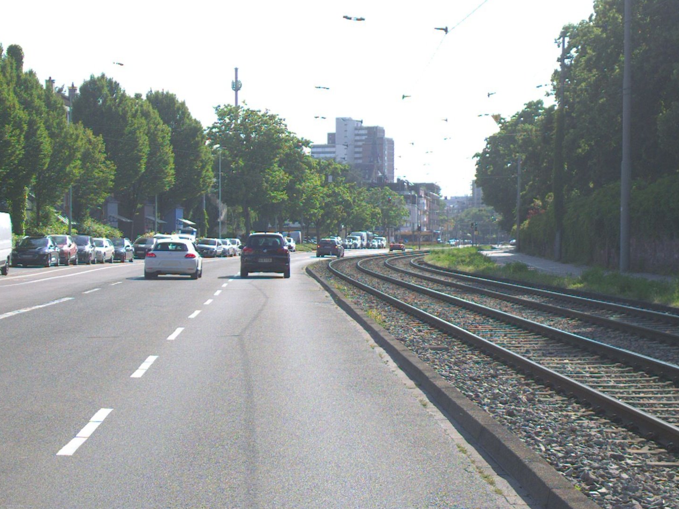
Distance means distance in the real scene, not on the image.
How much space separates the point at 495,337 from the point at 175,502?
1689 centimetres

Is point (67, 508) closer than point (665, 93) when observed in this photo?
Yes

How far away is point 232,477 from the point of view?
1030 centimetres

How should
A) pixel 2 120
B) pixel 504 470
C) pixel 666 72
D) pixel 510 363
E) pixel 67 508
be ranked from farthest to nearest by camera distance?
pixel 2 120, pixel 666 72, pixel 510 363, pixel 504 470, pixel 67 508

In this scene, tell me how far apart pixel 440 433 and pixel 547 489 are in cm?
325

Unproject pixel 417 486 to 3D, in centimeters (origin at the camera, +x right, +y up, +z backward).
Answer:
(49, -145, -1017)

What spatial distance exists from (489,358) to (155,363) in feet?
15.3

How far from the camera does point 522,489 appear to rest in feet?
33.3

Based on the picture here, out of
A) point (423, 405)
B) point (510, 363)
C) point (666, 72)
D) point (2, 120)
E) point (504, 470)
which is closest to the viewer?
point (504, 470)

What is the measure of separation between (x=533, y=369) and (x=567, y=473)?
8960mm

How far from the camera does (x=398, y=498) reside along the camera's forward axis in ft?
30.9

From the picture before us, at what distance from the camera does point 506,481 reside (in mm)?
10442

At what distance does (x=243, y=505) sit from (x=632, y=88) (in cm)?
5741

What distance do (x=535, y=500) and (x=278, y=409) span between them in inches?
198

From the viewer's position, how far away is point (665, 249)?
5794 centimetres

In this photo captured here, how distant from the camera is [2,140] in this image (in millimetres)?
78025

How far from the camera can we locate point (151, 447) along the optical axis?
38.6 feet

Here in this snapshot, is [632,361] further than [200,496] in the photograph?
Yes

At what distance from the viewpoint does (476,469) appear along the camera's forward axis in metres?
10.9

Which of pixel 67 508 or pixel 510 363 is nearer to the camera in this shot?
pixel 67 508

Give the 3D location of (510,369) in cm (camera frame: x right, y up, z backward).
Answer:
(205, -137, -1937)

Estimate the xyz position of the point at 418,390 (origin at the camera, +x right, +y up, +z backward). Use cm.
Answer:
(80, -136, -1633)

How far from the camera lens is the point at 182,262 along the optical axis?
53.1 metres
